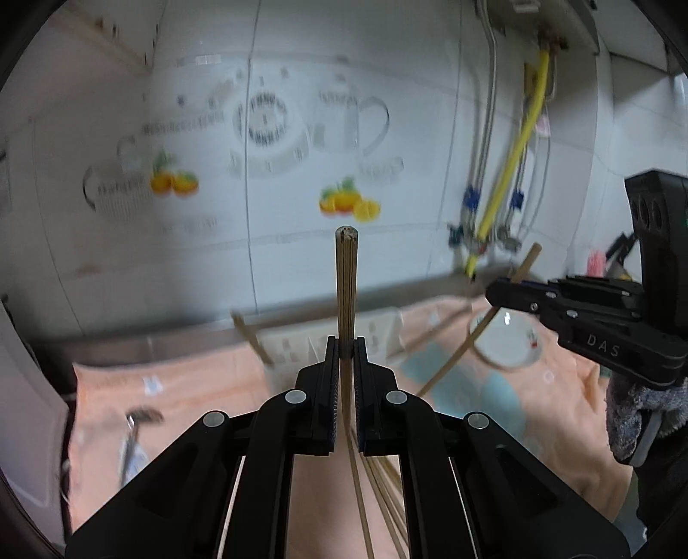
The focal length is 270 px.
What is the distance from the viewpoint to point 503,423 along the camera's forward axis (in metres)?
0.340

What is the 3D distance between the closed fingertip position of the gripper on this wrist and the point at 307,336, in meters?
0.215

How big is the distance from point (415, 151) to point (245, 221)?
0.897 ft

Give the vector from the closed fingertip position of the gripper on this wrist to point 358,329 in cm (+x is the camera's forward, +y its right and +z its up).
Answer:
(23.3, 1.7, -3.6)

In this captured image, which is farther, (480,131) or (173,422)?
(480,131)

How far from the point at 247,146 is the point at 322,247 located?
0.604ft

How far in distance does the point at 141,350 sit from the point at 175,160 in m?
0.284

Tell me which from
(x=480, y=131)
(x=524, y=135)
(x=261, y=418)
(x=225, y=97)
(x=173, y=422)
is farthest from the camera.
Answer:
(x=480, y=131)

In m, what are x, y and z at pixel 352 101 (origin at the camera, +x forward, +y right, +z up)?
(0.297, 0.009, 0.234)

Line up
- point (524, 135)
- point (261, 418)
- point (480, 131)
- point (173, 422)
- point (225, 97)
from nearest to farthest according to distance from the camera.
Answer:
point (261, 418) < point (225, 97) < point (173, 422) < point (524, 135) < point (480, 131)

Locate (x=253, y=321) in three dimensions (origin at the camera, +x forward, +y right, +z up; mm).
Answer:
(376, -139, -65)

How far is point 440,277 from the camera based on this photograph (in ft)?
1.755

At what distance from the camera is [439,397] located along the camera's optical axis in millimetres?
403

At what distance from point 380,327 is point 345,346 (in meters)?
0.265

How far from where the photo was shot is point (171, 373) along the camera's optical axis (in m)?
0.340

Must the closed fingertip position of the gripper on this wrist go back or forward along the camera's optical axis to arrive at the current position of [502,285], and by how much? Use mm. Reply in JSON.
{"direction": "forward", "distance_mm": 29}

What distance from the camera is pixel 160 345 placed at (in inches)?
12.65

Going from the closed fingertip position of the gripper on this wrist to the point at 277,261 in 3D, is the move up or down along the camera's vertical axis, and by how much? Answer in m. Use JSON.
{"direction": "up", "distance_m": 0.059}

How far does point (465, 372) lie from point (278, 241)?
40.8 cm

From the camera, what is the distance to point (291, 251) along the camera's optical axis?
37.6 centimetres

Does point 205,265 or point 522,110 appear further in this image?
point 522,110

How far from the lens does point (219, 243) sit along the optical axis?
0.323m

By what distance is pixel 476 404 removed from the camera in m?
0.383

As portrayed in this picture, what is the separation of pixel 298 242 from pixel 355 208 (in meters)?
0.098

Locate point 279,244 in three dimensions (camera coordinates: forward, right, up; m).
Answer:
(0.362, -0.093, 0.047)

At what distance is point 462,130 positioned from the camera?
38.3cm

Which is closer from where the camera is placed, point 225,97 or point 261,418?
point 261,418
